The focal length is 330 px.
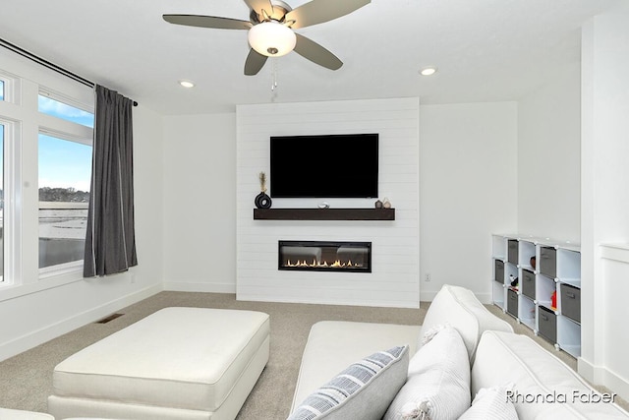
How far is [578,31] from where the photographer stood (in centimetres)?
253

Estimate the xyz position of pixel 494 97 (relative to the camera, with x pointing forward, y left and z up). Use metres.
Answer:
(4.09, -2.23, 1.39)

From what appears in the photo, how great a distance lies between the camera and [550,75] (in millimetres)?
3379

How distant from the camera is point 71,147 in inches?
139

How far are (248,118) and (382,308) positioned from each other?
119 inches

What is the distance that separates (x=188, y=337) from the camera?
6.37ft

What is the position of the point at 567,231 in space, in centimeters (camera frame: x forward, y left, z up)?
(329, -252, -22)

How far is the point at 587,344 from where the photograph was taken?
238 cm

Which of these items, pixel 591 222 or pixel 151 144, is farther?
pixel 151 144

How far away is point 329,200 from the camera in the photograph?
4.31 meters

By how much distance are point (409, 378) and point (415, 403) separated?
28 centimetres

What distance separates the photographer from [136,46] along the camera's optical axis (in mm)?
2775

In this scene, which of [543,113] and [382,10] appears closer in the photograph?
[382,10]

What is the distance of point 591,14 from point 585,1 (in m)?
0.21

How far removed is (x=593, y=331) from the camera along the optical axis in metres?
2.32

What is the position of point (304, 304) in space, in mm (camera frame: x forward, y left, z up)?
(4227, 132, -1207)

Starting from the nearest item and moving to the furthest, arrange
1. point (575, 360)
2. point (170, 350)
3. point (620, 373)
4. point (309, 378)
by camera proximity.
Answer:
point (309, 378) < point (170, 350) < point (620, 373) < point (575, 360)

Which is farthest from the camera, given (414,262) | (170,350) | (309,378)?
(414,262)

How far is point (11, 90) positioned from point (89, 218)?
4.25 ft

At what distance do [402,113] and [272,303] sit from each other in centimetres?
292

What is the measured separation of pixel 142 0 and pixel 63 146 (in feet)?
6.81

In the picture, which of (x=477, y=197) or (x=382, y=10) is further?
(x=477, y=197)

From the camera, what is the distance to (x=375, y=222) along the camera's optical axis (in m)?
4.23
